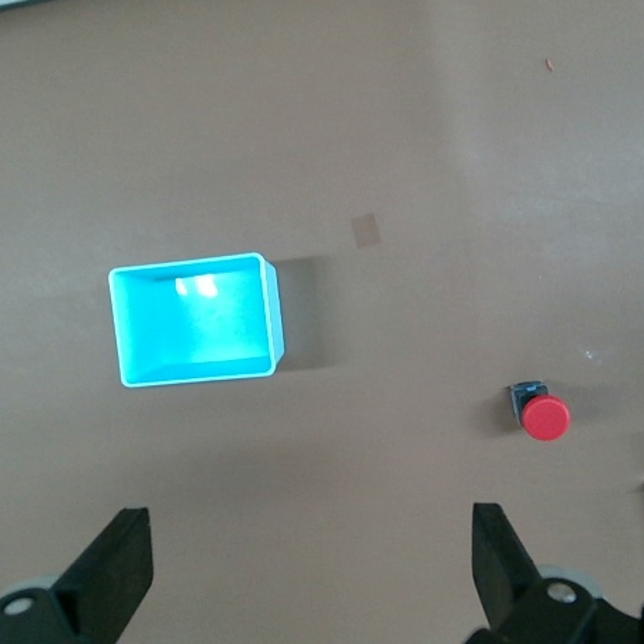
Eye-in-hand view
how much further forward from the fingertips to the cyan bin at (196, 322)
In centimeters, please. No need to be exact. The forward offset of the cyan bin at (196, 322) from the gripper's fingertips along the gripper's axis is 39 cm.
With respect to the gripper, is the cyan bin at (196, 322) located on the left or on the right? Compared with the jaws, the cyan bin at (196, 322) is off to the left.
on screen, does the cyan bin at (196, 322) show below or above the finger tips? In the frame, the cyan bin at (196, 322) is above the finger tips.
